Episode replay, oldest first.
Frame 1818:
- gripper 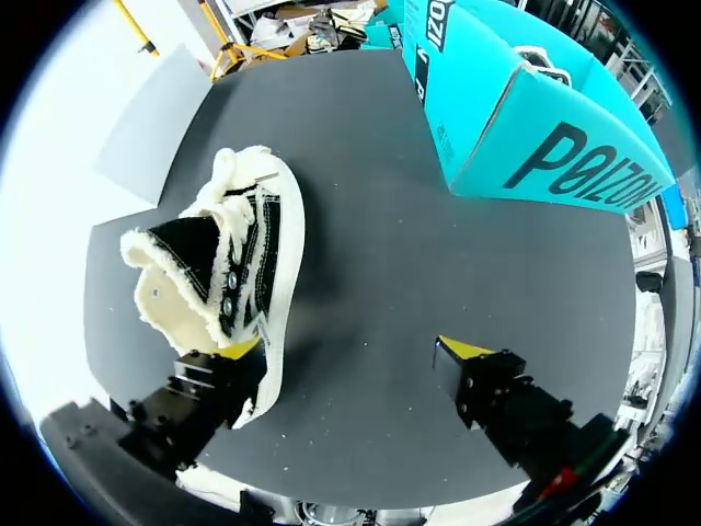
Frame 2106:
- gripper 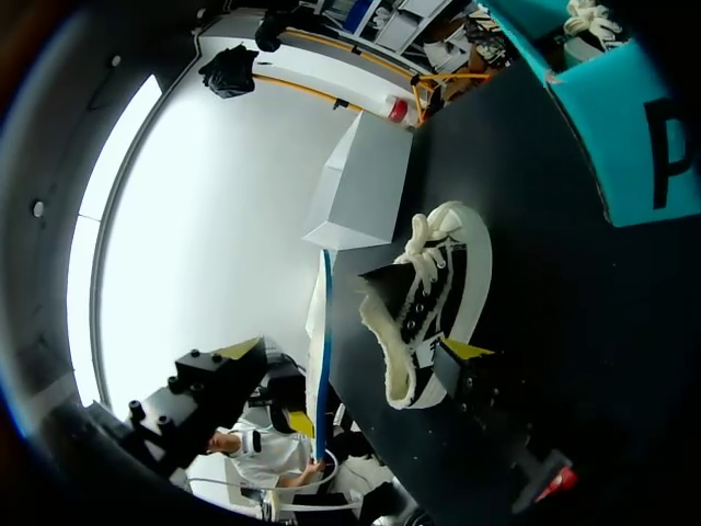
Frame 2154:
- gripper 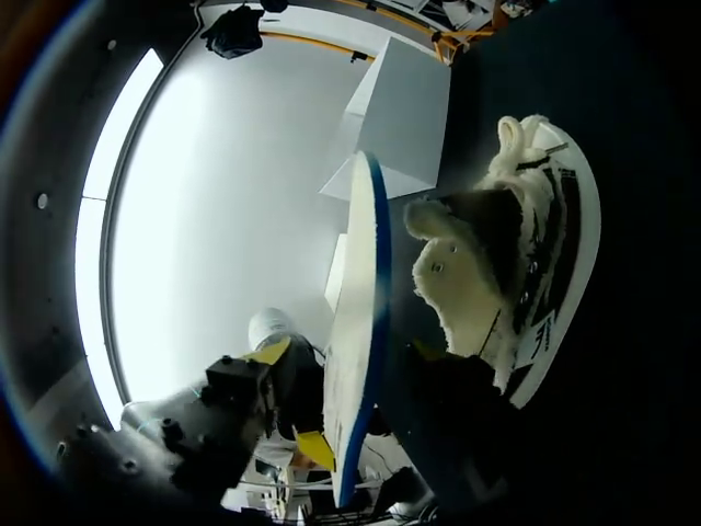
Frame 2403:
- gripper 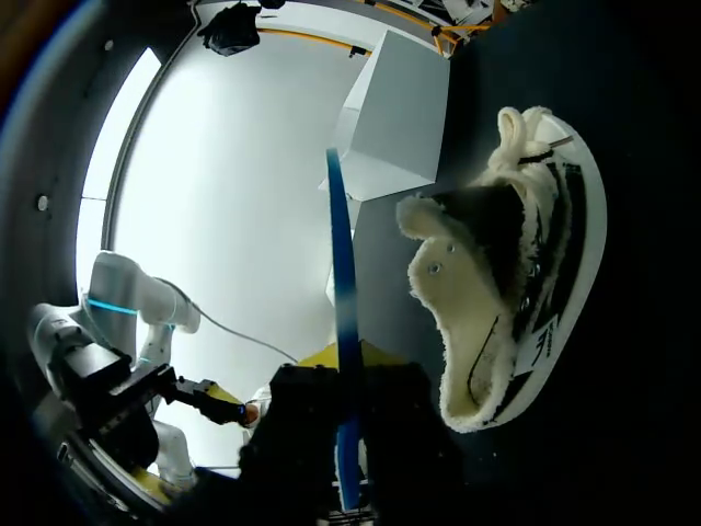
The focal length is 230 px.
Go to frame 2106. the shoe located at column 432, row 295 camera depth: 22 centimetres
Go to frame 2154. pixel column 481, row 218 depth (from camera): 9 centimetres
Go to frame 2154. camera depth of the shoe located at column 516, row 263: 9 centimetres
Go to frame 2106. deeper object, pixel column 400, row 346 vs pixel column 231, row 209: Pixel column 231, row 209
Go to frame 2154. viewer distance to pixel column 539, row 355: 10 centimetres
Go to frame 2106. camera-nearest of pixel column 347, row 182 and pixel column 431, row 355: Pixel column 431, row 355
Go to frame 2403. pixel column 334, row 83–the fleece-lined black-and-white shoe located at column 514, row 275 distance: 181 centimetres
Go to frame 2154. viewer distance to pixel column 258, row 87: 119 centimetres
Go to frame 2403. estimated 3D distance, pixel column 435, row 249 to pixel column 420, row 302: 17 centimetres
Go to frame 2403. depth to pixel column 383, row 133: 29 centimetres
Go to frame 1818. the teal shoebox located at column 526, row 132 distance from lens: 10 centimetres
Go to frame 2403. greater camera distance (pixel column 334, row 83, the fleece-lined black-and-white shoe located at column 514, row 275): Pixel column 334, row 83
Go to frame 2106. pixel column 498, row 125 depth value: 24 centimetres
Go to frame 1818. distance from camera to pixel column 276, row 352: 18 centimetres
